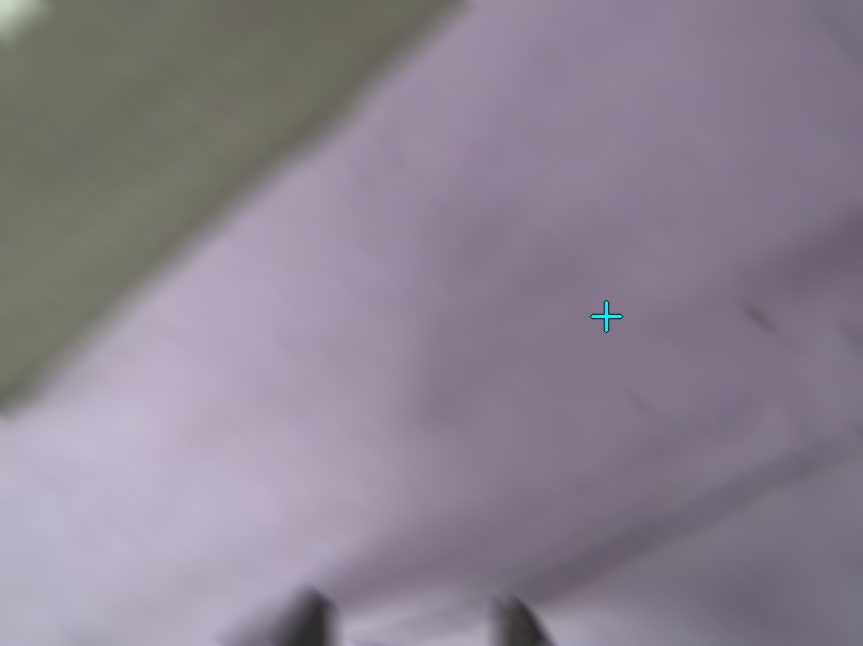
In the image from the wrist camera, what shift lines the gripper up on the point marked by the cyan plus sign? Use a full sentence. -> Pointing the fingers straight at the point marked by the cyan plus sign calls for a shift of 0.038 m right and 0.034 m up.
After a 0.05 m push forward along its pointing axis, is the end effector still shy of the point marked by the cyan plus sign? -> no
